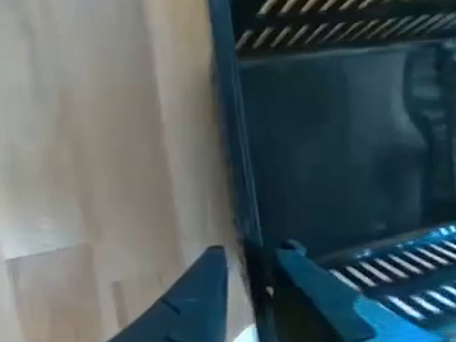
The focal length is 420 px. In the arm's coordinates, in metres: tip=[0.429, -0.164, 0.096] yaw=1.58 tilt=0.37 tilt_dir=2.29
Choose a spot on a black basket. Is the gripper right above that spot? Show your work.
Black basket: at (415, 74)
Spot straight below the gripper: (175, 204)
Gap right in the image: about 0.137 m
Gap up in the image: about 0.069 m
Image right, in the arm's axes = (cos(yaw), sin(yaw)) = (cos(1.58), sin(1.58)) = (-0.009, 1.000)
Image up, in the arm's axes = (-sin(yaw), cos(yaw)) = (-1.000, -0.009)
Move = gap right * image right + gap up * image up = 0.137 * (-0.009, 1.000) + 0.069 * (-1.000, -0.009) = (-0.070, 0.136) m
New position = tip + move = (0.429, -0.164) + (-0.070, 0.136) = (0.359, -0.028) m
Length of the move = sqrt((-0.070)^2 + 0.136^2) = 0.153 m
Lined up (within 0.02 m)? 0.153 >= 0.02, so no
